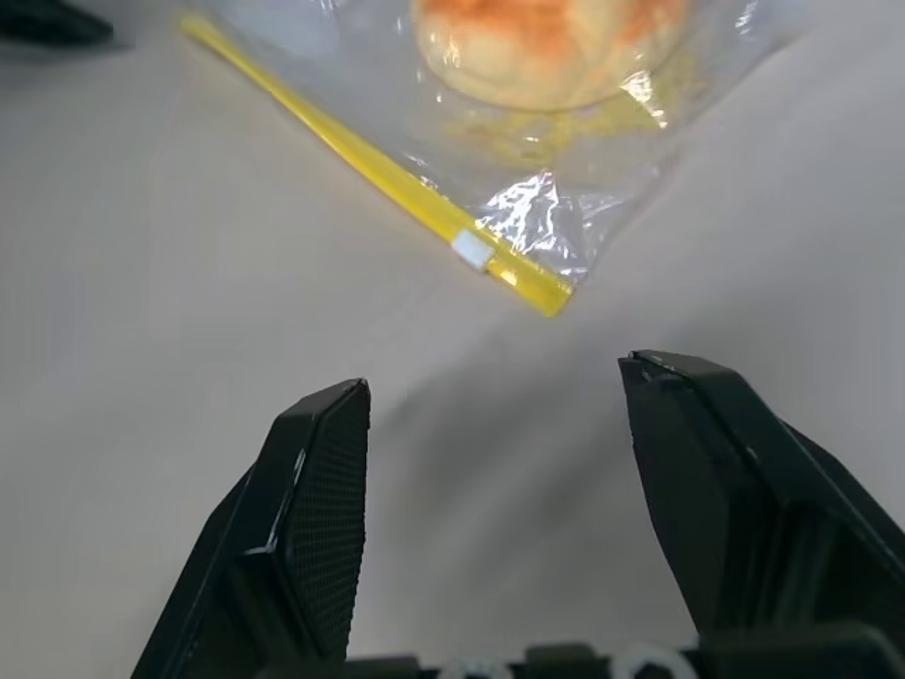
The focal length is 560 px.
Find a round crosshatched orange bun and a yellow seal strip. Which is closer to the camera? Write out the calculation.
Round crosshatched orange bun: at (535, 55), depth ≈ 18.5 cm
Yellow seal strip: at (532, 282), depth ≈ 15.9 cm
Comparison: 15.9 < 18.5
Closer to the camera: yellow seal strip
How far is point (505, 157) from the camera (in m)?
0.180
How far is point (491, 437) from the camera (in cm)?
13.6
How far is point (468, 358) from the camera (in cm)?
14.9
